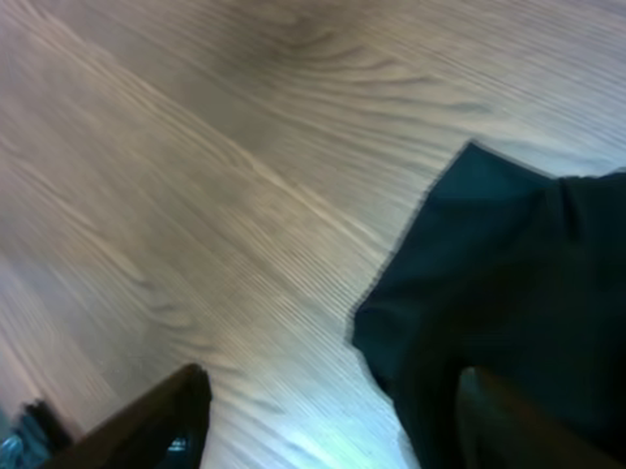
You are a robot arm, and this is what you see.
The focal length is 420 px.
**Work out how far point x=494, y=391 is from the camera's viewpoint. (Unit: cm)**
7.5 centimeters

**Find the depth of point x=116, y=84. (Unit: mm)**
463 millimeters

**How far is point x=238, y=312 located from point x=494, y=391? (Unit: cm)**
31.6 centimeters

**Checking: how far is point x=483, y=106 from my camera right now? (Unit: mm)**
288 millimeters

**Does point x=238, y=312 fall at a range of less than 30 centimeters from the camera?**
no

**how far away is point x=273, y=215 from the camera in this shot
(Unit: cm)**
36.2 centimeters

